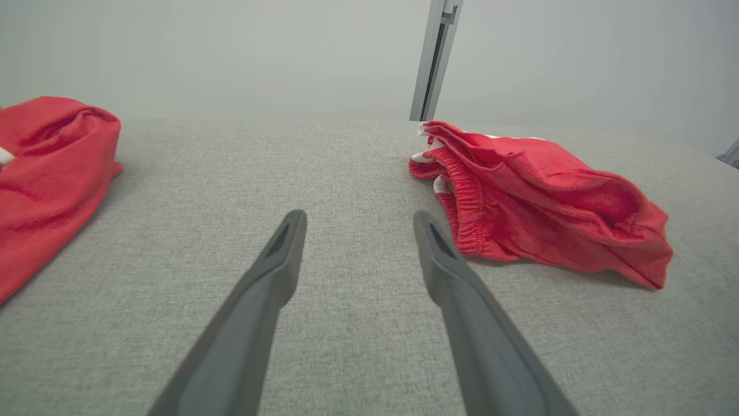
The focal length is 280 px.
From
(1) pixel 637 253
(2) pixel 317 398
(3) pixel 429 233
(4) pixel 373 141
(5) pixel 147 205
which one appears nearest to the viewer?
(3) pixel 429 233

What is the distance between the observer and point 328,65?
629mm

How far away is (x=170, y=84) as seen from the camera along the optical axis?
2.049 feet

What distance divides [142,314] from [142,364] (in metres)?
0.029

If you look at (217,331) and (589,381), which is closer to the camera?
(217,331)

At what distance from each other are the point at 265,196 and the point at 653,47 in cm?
96.0

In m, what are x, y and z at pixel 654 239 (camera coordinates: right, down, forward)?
(0.168, 0.023, 0.160)

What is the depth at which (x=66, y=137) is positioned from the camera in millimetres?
192

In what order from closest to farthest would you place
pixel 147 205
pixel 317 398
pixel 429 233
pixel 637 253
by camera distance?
pixel 429 233, pixel 317 398, pixel 637 253, pixel 147 205

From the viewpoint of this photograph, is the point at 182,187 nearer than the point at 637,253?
No

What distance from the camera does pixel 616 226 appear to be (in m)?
0.170

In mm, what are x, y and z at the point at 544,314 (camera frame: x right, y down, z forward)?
(107, 70, 170)

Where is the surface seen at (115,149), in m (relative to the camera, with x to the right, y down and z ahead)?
(-0.201, -0.040, 0.216)

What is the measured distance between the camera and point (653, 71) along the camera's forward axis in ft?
2.251

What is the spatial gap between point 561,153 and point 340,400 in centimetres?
21.8

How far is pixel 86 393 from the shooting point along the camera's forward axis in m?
0.121

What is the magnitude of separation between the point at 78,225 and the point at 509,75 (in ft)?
2.622

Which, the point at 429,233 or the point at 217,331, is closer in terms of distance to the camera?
the point at 217,331

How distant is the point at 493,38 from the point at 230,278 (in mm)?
714

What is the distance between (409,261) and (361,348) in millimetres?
65

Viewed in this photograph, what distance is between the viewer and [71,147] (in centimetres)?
19.0

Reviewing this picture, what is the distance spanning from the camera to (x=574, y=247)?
7.25 inches

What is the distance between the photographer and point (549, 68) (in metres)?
0.676
